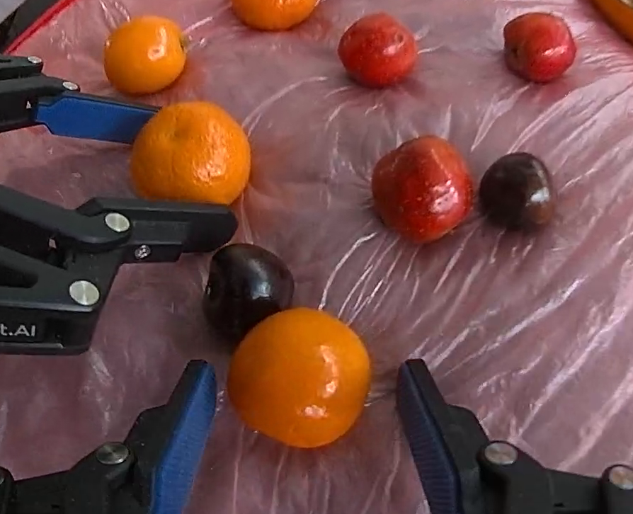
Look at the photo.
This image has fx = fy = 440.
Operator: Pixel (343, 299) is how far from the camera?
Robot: ~5.1 inches
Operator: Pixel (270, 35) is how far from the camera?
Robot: ~7.8 inches
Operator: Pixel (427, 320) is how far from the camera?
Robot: ~4.9 inches
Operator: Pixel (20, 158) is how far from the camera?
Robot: ~6.7 inches
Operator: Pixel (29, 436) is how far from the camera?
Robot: ~4.5 inches
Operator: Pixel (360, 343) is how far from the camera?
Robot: ~4.5 inches
